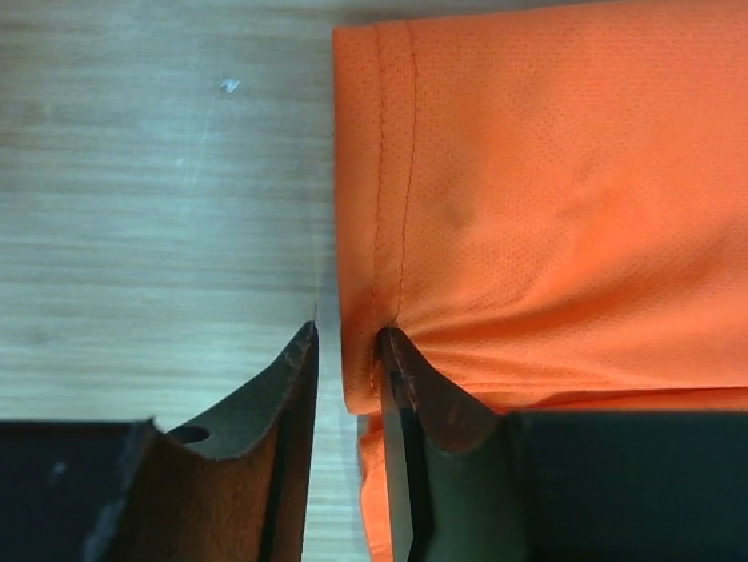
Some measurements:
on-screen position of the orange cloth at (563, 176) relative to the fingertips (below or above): Above
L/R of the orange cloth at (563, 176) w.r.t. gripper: Right
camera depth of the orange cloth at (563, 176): 12.6 centimetres
